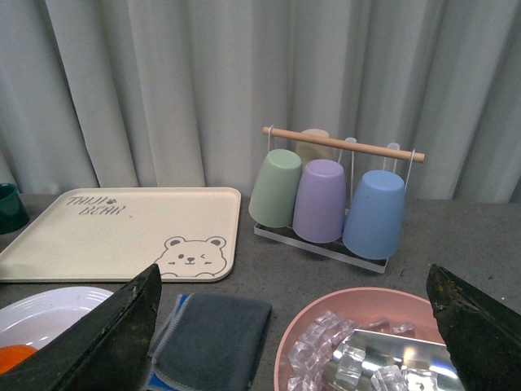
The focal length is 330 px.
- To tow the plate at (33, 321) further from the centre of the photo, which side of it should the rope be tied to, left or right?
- left
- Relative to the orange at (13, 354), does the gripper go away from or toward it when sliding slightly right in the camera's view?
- away from
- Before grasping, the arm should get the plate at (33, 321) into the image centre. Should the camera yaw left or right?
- left
